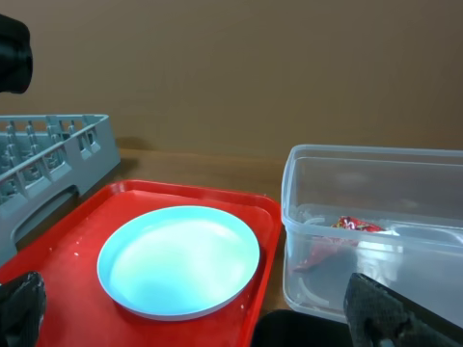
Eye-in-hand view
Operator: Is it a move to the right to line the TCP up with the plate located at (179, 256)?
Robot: No
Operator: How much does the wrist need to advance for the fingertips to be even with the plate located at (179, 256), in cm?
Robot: Around 22.8 centimetres
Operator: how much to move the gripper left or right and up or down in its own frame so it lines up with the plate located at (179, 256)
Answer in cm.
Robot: Left 2.0 centimetres; down 17.7 centimetres
